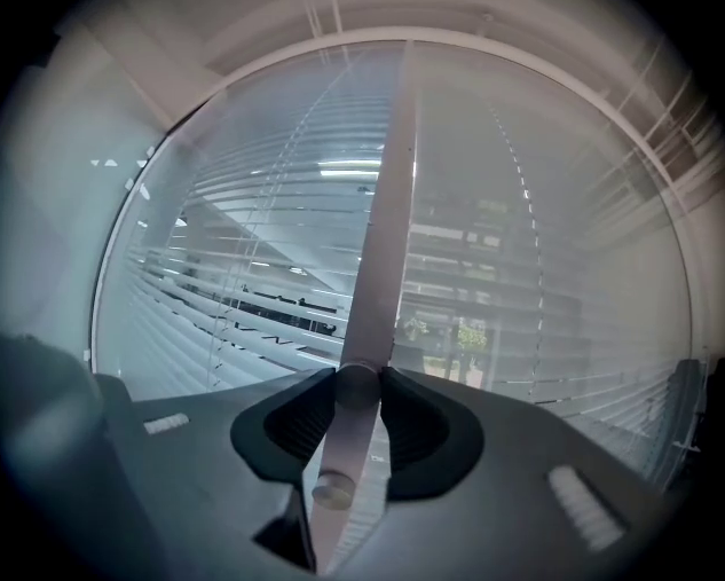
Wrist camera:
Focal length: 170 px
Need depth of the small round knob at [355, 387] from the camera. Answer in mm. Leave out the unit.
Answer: 102
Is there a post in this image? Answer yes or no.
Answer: yes
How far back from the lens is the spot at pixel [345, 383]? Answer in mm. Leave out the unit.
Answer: 101
